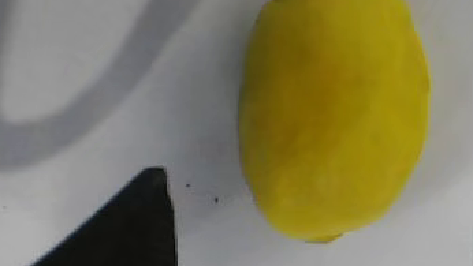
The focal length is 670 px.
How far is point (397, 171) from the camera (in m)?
0.174
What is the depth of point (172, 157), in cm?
22.1
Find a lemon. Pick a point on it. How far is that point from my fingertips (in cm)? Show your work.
Where the fingertips would meet: at (323, 212), depth ≈ 12.1 cm
Lemon: at (334, 104), depth ≈ 16.2 cm
Forward = object depth − fingertip depth = 16.2 − 12.1 = 4.1 cm
Right of the fingertips ≈ 0.2 cm
Down from the fingertips ≈ -1.8 cm
Total distance = √(forward² + right² + down²) = √(4.1² + 0.2² + (-1.8)²) = 4.5 cm
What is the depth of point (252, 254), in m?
0.227
